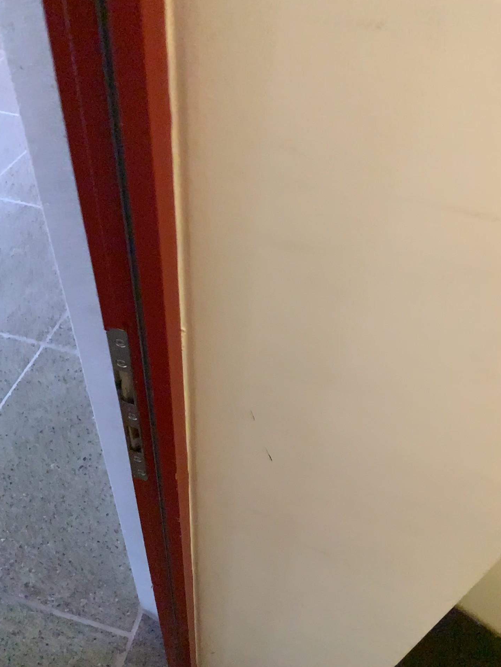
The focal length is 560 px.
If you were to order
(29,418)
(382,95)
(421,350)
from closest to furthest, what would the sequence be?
1. (382,95)
2. (421,350)
3. (29,418)

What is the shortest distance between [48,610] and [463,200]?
4.45ft

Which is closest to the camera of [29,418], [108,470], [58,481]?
[108,470]

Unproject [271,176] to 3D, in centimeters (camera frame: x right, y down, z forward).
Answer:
(1, -9, 31)

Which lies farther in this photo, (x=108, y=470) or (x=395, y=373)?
(x=108, y=470)

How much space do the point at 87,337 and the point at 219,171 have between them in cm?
38

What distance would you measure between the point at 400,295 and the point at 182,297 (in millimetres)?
151

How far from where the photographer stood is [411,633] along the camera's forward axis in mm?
731

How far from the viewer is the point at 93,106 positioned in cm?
30

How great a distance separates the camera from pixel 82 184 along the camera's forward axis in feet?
1.17

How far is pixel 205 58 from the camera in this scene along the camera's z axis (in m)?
0.28

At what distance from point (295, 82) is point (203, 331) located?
20cm

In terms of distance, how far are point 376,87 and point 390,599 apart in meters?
0.60

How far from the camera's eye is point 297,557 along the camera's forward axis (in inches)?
26.0

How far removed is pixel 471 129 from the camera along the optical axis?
0.26 metres

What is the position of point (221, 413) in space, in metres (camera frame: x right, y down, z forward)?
(-0.03, 0.07, 0.49)

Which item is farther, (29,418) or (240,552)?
(29,418)

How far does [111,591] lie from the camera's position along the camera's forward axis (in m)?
1.32

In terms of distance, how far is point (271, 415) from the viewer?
47 centimetres

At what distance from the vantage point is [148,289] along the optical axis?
0.36 m

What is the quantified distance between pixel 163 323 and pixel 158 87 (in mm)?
164

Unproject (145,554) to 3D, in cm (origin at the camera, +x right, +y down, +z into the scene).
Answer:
(-14, 29, 74)

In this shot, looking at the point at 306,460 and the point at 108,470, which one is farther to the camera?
the point at 108,470
